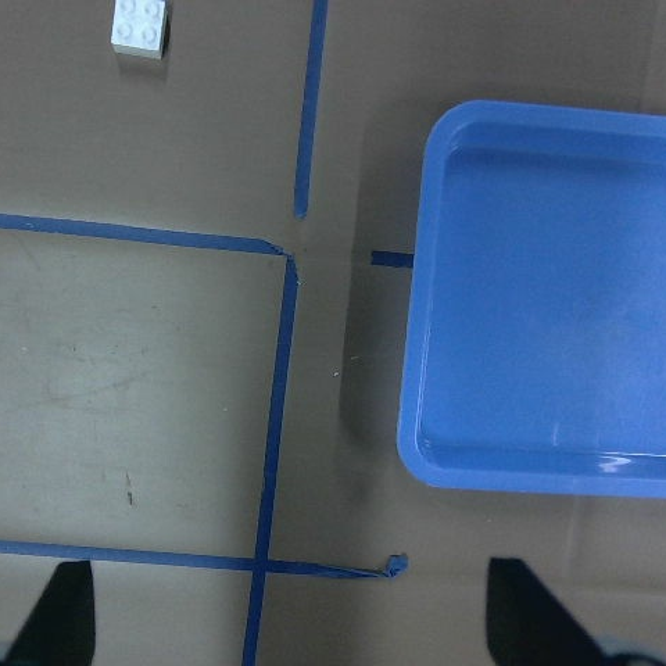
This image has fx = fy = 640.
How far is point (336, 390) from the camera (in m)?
0.475
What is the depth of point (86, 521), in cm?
47.9
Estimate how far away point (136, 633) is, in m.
0.491
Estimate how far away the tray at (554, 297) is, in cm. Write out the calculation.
Physical size ≈ 26.3 cm
Edge pixels: (539, 491), (558, 107)
Size in pixels = sqrt((558 - 539)^2 + (491 - 107)^2) = 384 px
Distance from the camera = focal length * physical size / size in pixels = 640 * 26.3 / 384 = 43.8 cm
